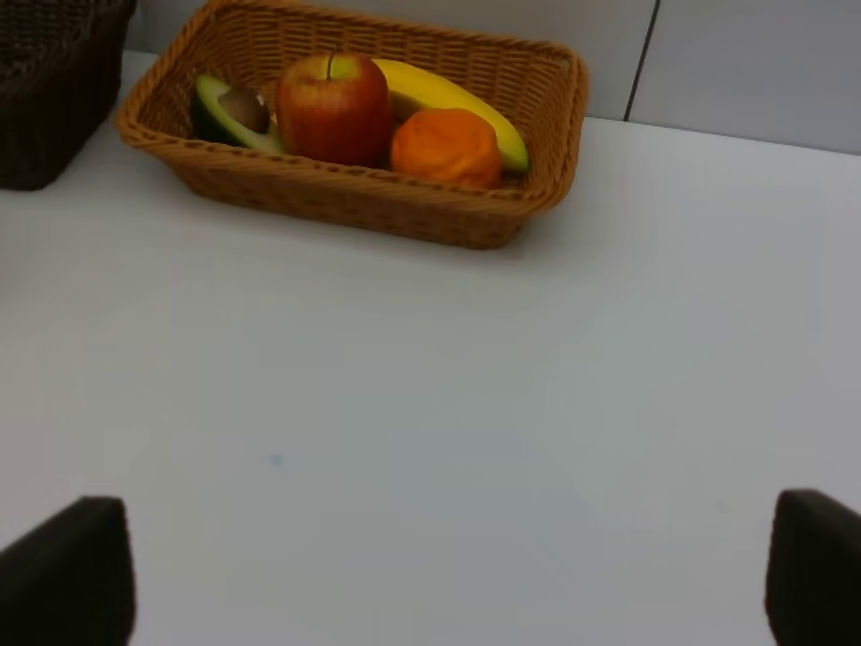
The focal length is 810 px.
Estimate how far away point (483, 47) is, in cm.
61.3
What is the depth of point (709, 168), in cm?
64.0
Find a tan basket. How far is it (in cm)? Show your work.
Position in the image: (365, 202)
Opposite edges: (138, 83), (577, 157)
Size in the image = sqrt((577 - 138)^2 + (157 - 83)^2) = 445 px
True size: about 29.4 cm
Distance = focal length * true size / size in the image = 810 * 29.4 / 445 = 53.5 cm
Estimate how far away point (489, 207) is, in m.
0.495
